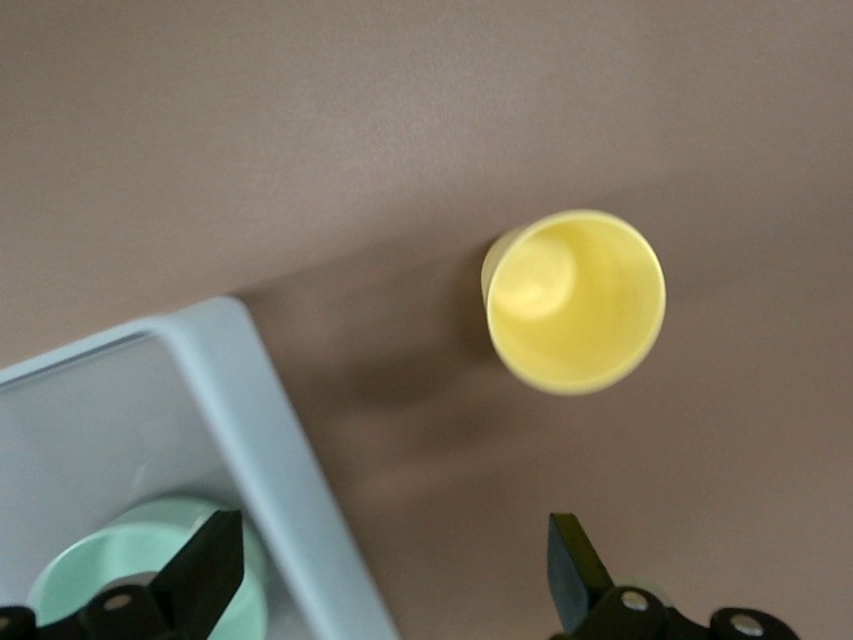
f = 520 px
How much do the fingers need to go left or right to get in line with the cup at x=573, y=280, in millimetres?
93 mm to the right to line up with the cup at x=573, y=280.
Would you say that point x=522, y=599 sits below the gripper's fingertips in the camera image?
Yes.
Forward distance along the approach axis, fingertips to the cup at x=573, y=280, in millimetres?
Estimated 141 mm.
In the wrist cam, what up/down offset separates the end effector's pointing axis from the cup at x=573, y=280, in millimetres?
Nudge it 76 mm up.
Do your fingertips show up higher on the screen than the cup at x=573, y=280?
No.
